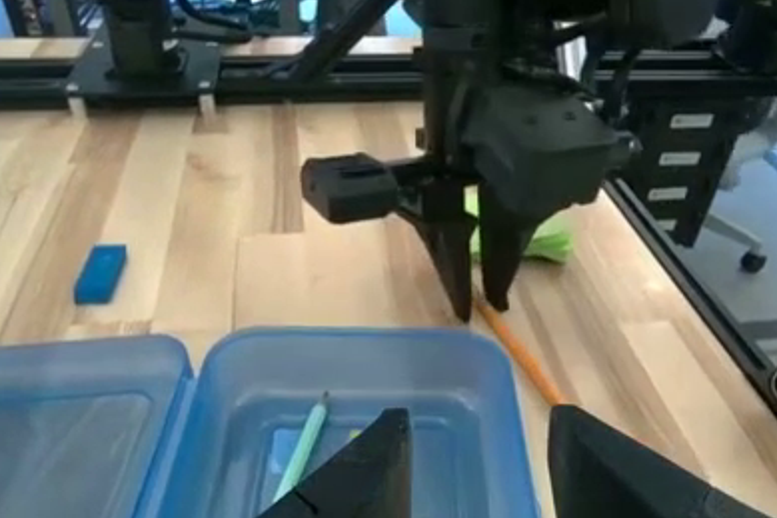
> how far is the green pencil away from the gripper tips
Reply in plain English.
The Euclidean distance from the gripper fingertips to the green pencil is 213 mm.
